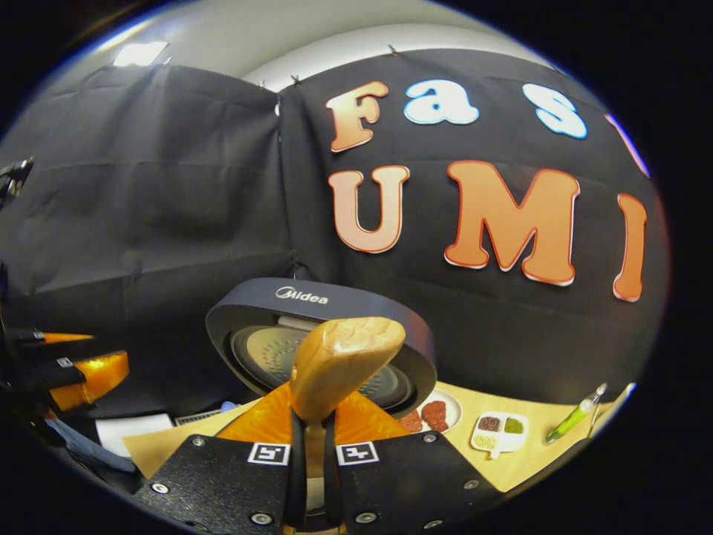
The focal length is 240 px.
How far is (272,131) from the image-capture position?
901 millimetres

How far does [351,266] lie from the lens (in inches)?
32.94

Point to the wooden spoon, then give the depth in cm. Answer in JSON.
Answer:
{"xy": [343, 364], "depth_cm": 7.6}

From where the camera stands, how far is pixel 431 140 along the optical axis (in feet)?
1.899

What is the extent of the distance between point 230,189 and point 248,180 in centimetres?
9.1

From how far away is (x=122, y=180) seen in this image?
1.410 ft

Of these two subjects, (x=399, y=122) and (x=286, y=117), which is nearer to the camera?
(x=399, y=122)

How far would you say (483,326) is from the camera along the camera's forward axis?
0.595 m

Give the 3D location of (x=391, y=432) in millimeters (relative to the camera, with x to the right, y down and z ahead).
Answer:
(20, 81, 80)

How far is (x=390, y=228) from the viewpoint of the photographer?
724 mm

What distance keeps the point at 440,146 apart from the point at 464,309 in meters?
0.521

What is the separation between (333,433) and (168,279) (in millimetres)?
837

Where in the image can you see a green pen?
(572, 419)

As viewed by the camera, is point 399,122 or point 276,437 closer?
point 276,437

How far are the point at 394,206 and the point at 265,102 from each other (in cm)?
89.6

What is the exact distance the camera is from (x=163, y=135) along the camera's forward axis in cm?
50.6

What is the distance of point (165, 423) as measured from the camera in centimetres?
43.7

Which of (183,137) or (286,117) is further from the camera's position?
(286,117)

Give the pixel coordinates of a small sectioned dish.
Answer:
(499, 431)

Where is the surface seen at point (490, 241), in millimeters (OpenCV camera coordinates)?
(359, -79, 555)
